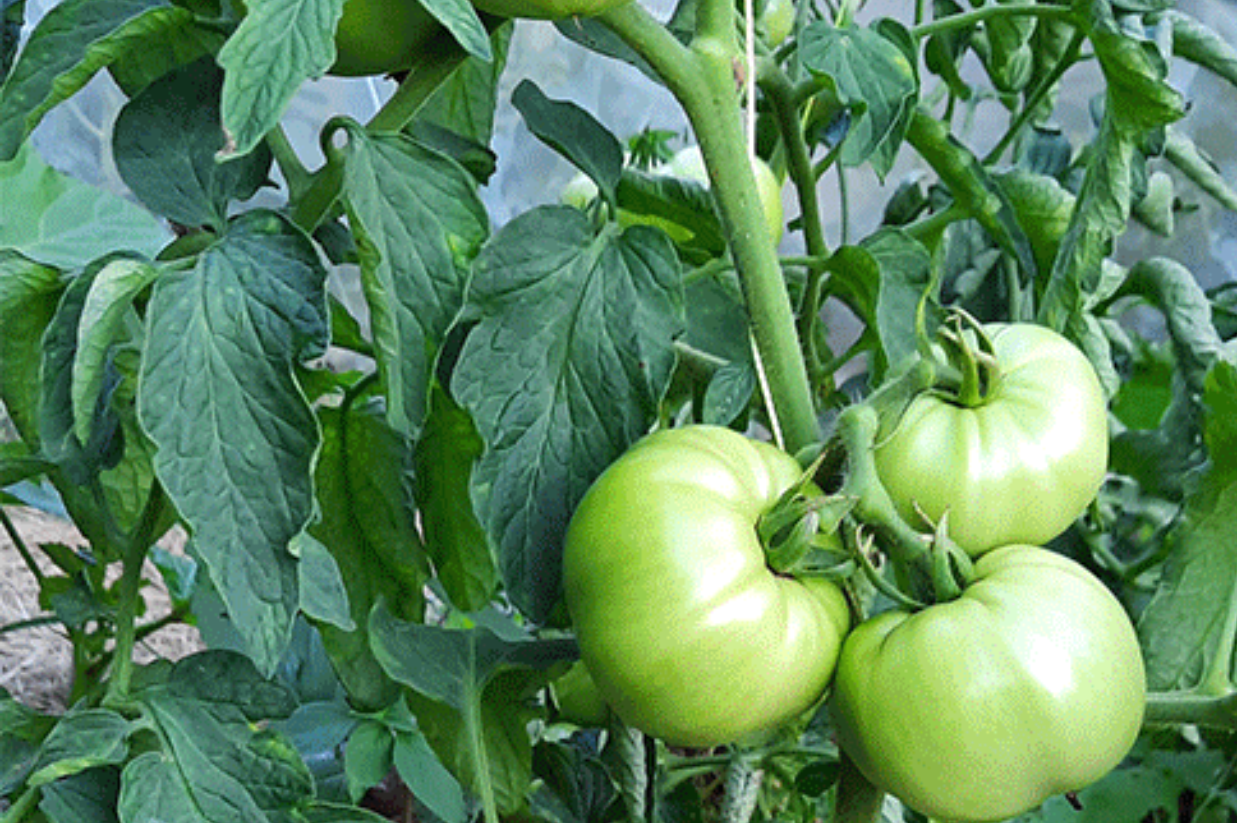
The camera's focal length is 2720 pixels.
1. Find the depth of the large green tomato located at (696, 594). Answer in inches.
27.0 in
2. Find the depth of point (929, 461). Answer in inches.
28.8 in
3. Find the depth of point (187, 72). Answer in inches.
29.5 in
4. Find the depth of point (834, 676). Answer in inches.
28.8 in
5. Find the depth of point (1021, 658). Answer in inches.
26.8 in
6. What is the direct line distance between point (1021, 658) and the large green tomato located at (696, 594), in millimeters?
83 mm
